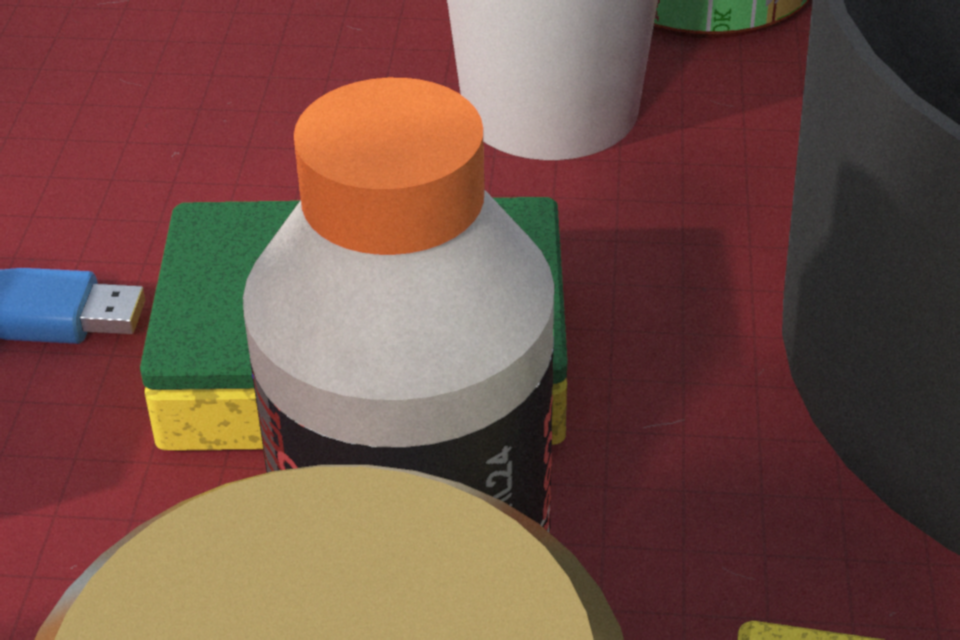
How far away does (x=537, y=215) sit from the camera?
38.9 centimetres

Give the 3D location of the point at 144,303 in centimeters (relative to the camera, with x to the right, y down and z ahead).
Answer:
(-8.0, -0.4, 40.7)

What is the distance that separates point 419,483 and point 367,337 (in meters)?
0.077

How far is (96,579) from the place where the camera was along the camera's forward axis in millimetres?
188

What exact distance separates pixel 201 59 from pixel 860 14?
19.1cm

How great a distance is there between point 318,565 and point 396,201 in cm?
8.6

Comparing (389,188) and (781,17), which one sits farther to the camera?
(781,17)

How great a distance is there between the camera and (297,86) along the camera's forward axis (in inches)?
18.64

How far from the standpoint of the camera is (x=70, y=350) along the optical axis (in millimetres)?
395

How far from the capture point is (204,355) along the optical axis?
1.169 feet

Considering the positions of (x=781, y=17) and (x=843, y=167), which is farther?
(x=781, y=17)

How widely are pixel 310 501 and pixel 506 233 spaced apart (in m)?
0.098

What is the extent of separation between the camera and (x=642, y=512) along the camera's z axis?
1.167 feet

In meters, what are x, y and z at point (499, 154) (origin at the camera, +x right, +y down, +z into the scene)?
(0.005, -0.043, 0.449)

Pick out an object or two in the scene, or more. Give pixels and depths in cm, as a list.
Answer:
- bottle [403, 303]: 27.1 cm

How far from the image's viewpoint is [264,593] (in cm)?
18.6

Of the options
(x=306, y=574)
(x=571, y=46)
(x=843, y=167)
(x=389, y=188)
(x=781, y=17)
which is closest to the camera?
(x=306, y=574)

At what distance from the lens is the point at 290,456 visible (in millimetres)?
294
